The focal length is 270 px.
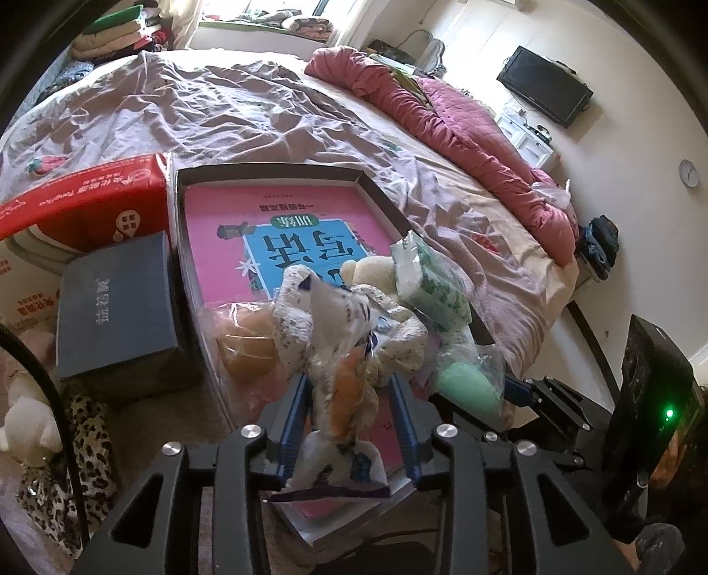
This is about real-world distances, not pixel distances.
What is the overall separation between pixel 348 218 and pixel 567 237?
69.9 cm

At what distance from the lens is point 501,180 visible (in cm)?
62.4

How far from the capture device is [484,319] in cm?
29.4

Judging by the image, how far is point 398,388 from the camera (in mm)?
105

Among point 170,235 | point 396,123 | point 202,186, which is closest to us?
point 170,235

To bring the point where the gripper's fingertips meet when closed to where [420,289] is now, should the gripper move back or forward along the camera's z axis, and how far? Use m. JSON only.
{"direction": "forward", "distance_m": 0.040}

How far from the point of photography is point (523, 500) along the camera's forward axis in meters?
0.047

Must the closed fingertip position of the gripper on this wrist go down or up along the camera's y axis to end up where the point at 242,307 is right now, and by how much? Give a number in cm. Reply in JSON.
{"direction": "up", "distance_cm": 3.6}

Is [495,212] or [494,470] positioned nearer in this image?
[494,470]

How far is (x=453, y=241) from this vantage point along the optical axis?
32.6 cm

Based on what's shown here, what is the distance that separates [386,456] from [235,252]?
0.615ft

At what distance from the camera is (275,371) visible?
0.439ft

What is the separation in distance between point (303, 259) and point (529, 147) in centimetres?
211.2

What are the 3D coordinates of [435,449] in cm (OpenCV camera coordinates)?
(2.6, 4.3, 7.3)

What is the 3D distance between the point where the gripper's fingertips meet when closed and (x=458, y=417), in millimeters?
70

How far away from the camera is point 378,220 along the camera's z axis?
30.7 cm

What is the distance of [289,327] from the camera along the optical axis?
12.1 centimetres

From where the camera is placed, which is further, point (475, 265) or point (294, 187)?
point (475, 265)

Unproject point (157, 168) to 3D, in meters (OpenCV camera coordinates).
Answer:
(-0.121, -0.088, 0.121)

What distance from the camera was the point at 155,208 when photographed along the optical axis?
0.119m

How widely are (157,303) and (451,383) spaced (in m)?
0.173

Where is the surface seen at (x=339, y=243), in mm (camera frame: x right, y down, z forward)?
(-12, -63, 257)

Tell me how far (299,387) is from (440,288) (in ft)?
0.386

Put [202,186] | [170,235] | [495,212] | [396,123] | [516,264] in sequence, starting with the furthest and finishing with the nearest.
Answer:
[396,123], [495,212], [516,264], [202,186], [170,235]

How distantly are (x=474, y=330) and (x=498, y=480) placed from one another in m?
0.197

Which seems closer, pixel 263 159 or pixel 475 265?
pixel 263 159

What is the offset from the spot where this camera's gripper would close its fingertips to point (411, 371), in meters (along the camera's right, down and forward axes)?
(0.038, 0.004, 0.032)
